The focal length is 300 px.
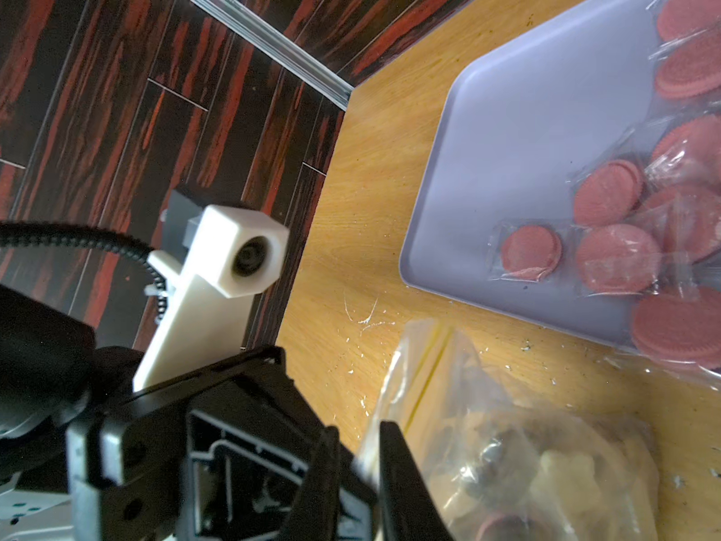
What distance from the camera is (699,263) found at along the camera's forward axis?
17.2 cm

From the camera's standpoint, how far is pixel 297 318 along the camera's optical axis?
636mm

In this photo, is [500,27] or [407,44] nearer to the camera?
[500,27]

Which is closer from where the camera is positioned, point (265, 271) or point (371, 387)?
point (265, 271)

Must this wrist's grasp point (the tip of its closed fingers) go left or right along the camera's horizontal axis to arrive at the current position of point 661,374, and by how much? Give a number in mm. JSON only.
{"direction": "right", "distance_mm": 180}

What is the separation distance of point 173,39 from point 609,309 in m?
0.824

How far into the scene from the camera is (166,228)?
0.136m

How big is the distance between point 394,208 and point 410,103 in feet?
0.588

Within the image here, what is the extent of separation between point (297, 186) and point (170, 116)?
0.983ft

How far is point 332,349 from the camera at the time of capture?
49.2cm

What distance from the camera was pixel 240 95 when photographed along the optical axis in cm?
68.4

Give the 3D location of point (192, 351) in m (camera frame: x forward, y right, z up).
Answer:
(0.132, -0.075, -0.033)

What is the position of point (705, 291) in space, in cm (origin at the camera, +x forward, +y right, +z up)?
(16.8, 18.5, -1.0)

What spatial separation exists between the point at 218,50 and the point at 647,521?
2.900ft

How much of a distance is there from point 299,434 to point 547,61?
1.223ft

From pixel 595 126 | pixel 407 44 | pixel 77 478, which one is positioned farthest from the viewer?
pixel 407 44

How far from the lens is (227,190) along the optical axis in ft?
2.269

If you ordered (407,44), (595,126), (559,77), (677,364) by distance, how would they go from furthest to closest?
(407,44) > (559,77) > (595,126) > (677,364)

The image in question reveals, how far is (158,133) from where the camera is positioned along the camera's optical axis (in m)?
0.610

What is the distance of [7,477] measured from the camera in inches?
6.38

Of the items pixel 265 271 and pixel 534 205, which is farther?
pixel 534 205

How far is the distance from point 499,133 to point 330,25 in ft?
1.564

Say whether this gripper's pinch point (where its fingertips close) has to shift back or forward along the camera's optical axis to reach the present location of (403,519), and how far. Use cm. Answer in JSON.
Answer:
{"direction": "back", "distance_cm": 3.3}

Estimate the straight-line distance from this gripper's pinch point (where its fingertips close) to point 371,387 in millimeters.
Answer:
307

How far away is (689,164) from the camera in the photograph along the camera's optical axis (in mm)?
183

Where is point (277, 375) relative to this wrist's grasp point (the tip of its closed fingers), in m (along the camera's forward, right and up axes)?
(0.047, -0.037, 0.004)

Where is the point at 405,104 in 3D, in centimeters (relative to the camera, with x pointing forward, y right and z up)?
(50.8, 7.4, 26.0)
